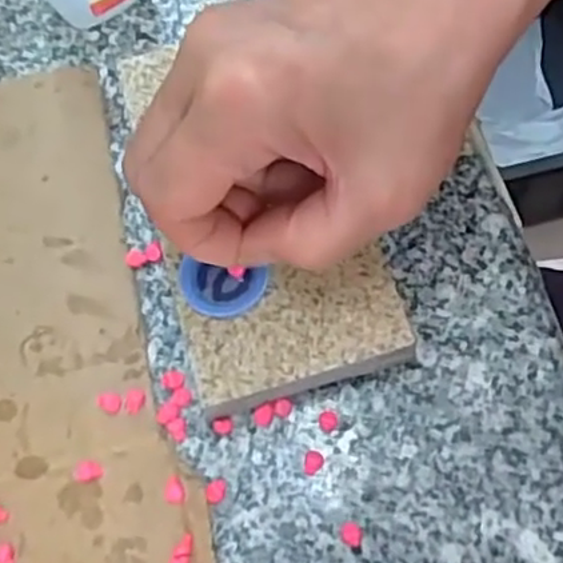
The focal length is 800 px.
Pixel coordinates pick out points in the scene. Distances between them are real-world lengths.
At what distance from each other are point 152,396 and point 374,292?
0.276 ft

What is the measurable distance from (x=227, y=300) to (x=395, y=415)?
6.9 centimetres

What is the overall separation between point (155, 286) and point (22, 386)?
58 millimetres

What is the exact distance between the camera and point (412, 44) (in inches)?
8.31

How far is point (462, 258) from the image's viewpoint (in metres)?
0.29

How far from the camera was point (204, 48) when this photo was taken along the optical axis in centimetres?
21.4

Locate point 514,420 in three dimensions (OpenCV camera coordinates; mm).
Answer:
(78, 47, 267)

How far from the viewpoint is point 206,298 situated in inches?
10.67

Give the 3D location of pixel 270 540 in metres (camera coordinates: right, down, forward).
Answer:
(-0.003, 0.083, 0.258)

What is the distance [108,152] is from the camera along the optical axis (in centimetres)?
31.9

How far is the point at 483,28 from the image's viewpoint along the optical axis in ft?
0.71

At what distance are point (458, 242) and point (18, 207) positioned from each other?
16.8 centimetres

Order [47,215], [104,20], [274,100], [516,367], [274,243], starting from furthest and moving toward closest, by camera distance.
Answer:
1. [104,20]
2. [47,215]
3. [516,367]
4. [274,243]
5. [274,100]

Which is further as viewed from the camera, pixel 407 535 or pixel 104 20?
pixel 104 20

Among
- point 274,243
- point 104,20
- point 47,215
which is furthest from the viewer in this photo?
point 104,20

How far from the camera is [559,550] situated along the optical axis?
250 millimetres

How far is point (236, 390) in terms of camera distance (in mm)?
259

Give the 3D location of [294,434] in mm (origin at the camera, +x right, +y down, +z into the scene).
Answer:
(4, 51, 271)

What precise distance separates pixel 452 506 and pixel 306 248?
0.10m

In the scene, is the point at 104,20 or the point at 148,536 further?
the point at 104,20

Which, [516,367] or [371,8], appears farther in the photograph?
[516,367]

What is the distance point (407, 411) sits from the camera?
0.27 m

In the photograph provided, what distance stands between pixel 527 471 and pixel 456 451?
0.076ft
